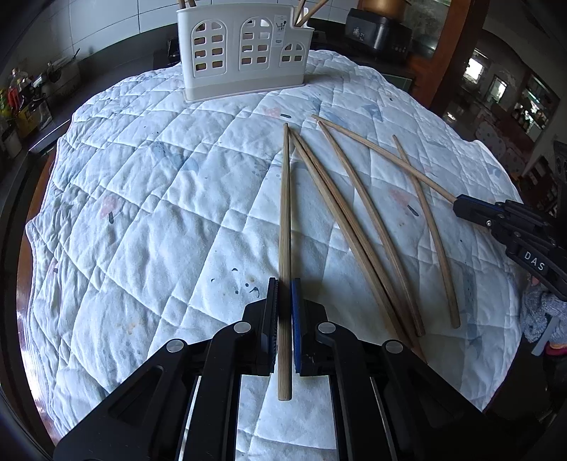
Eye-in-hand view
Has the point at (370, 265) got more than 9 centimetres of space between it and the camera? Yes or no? Yes
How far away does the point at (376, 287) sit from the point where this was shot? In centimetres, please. Around 13.6 centimetres
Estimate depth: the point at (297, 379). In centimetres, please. Around 10.5 centimetres
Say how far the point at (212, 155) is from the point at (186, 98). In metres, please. Around 0.152 metres
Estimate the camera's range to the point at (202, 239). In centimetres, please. Around 14.6 centimetres
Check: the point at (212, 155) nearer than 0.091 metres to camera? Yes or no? No
